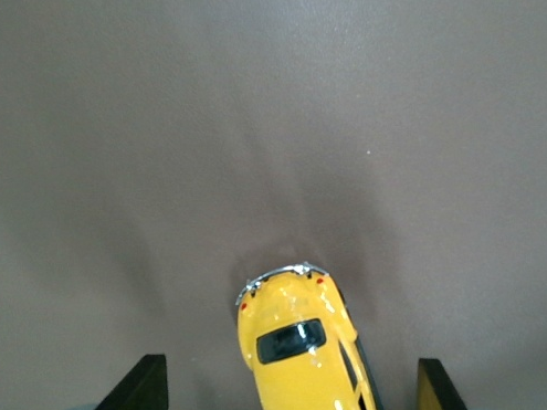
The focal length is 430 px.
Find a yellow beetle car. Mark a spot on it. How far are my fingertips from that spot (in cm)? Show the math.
Where the fingertips would meet: pixel (296, 367), depth ≈ 16.4 cm
Yellow beetle car: pixel (297, 337), depth ≈ 15.6 cm
Forward = object depth − fingertip depth = 15.6 − 16.4 = -0.8 cm
Right of the fingertips ≈ 0.1 cm
Down from the fingertips ≈ -1.4 cm
Distance = √(forward² + right² + down²) = √((-0.8)² + 0.1² + (-1.4)²) = 1.6 cm
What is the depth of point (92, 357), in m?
0.19
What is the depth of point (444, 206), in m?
0.18
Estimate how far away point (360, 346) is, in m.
0.18
